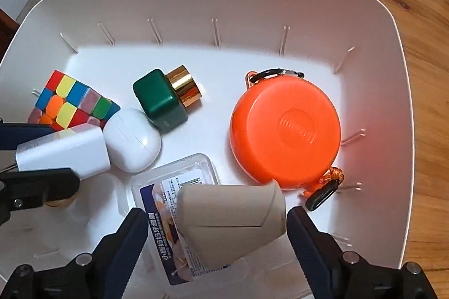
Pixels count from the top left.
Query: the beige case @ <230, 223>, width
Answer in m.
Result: 0.052 m
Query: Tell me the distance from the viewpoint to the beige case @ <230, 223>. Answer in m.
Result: 0.103 m
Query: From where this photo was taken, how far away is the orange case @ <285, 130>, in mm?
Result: 134 mm
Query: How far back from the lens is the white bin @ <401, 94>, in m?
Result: 0.097 m
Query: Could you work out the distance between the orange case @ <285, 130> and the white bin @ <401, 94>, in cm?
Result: 7.4 cm
